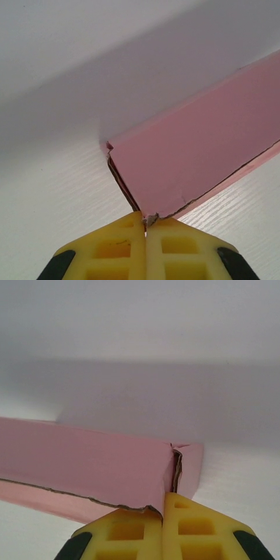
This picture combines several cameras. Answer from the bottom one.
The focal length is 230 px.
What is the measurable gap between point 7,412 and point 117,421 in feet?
0.437

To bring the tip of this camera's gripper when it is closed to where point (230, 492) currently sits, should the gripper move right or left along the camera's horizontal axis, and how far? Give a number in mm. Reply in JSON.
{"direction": "right", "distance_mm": 62}

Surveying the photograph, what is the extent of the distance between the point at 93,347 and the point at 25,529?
193 millimetres

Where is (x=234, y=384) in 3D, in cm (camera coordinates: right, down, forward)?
(7.8, -2.9, 18.3)

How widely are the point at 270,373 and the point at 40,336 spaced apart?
0.238 m

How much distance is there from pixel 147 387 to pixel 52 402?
0.103 meters

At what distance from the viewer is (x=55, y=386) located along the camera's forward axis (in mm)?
244

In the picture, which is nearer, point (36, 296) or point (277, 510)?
point (277, 510)

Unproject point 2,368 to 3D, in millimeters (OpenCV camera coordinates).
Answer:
(-157, -59, 273)

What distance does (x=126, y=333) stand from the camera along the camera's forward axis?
0.224 metres

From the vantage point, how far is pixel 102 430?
8.59 inches

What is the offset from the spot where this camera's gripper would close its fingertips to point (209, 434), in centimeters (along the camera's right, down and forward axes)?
(4.8, -2.3, 9.1)

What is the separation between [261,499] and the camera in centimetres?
16.5

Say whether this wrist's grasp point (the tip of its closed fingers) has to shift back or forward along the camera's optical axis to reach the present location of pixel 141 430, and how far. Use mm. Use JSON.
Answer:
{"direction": "forward", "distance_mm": 112}

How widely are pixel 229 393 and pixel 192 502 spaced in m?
0.127

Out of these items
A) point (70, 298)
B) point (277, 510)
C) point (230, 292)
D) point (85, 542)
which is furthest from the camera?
point (70, 298)

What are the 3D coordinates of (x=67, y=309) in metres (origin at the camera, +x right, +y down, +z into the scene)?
(-0.078, -0.119, 0.252)

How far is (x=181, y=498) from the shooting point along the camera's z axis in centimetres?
8.5

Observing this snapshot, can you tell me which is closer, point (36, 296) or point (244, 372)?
point (244, 372)

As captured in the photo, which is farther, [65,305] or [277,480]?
[65,305]

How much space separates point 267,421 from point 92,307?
0.204 metres

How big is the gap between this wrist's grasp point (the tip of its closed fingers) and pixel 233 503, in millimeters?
105

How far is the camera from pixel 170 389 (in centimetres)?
20.1

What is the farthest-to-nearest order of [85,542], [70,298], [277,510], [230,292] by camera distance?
[70,298] → [230,292] → [277,510] → [85,542]

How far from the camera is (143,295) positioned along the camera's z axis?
0.223m

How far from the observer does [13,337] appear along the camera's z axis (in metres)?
0.273

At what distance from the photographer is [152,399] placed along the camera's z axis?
20.6cm
